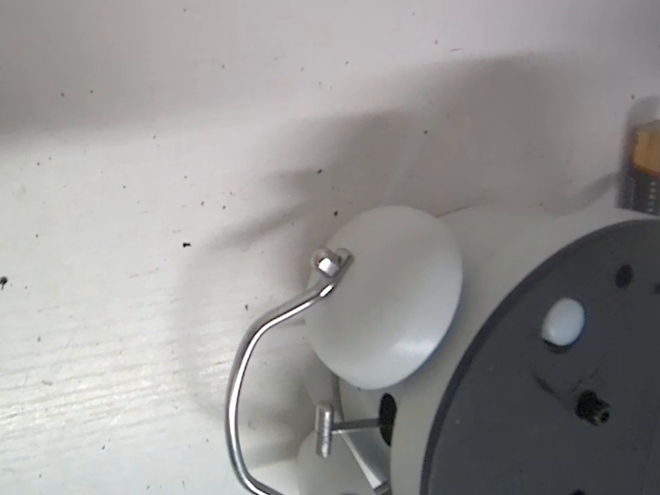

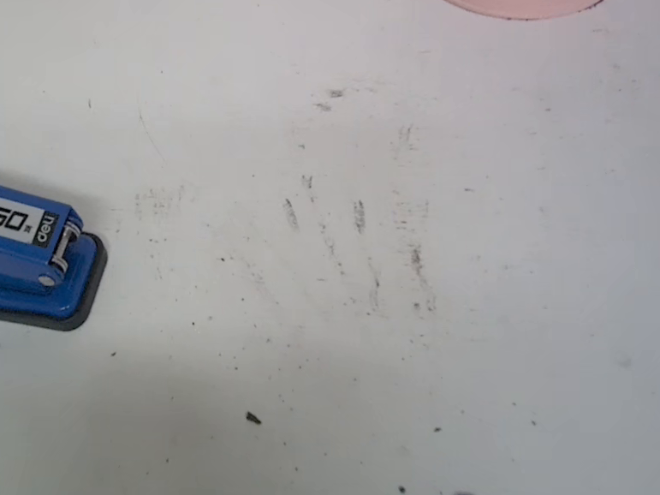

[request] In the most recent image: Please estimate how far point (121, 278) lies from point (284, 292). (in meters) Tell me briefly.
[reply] approx 0.061 meters
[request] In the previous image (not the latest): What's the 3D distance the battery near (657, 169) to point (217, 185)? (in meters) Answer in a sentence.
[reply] I get 0.157 meters.
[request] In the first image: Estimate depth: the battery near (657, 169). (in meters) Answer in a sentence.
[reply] It's 0.239 meters away.
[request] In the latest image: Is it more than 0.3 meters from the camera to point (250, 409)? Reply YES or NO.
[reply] NO
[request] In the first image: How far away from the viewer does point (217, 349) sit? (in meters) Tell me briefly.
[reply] Around 0.184 meters.
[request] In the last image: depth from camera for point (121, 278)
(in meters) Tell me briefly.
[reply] Looks like 0.209 meters.
